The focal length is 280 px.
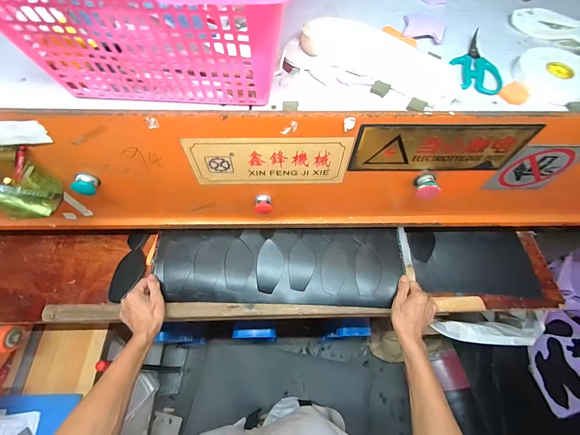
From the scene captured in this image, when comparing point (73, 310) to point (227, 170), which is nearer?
point (227, 170)

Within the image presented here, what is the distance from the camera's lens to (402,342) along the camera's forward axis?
0.545 m

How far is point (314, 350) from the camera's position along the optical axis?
1470 millimetres

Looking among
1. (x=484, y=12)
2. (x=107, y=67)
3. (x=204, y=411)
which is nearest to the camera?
(x=107, y=67)

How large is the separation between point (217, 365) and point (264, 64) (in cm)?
141.6

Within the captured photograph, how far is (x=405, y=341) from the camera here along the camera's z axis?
1.773 ft

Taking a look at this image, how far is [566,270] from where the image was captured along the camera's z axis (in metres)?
1.016

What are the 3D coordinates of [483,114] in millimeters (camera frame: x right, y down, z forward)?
(283, -151, 417)

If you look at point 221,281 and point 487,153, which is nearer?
point 487,153

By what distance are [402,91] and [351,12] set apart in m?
0.239

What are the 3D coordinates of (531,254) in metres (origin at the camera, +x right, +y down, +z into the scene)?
(0.621, 0.095, 0.733)

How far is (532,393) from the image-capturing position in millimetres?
1010

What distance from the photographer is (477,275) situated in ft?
2.326

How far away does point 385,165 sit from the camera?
19.56 inches

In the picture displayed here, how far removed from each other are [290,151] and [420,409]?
0.465 m

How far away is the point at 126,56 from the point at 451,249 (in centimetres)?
77.7

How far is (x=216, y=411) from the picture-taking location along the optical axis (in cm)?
128.2

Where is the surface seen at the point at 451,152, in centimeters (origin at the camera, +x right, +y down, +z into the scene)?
(26.8, -10.9, 47.4)

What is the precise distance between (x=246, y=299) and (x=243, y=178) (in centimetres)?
26.9

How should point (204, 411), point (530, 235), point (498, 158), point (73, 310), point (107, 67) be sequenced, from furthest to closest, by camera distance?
point (204, 411) → point (530, 235) → point (73, 310) → point (498, 158) → point (107, 67)

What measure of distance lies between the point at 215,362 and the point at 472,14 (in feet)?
5.125

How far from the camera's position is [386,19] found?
53.7 centimetres

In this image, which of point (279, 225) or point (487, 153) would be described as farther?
point (279, 225)
